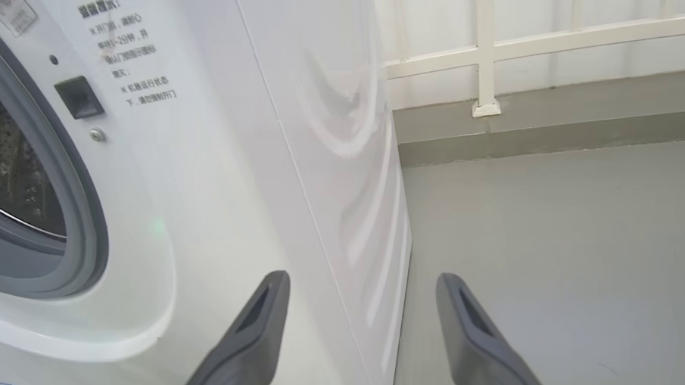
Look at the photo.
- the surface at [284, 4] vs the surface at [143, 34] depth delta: 81 mm.
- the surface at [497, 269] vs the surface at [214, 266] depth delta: 393 mm.
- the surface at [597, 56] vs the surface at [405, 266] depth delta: 295 mm.
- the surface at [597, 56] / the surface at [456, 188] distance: 504 mm.
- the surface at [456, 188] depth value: 879 mm.
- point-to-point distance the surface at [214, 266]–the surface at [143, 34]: 138 mm.
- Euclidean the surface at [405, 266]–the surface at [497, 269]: 160 mm.
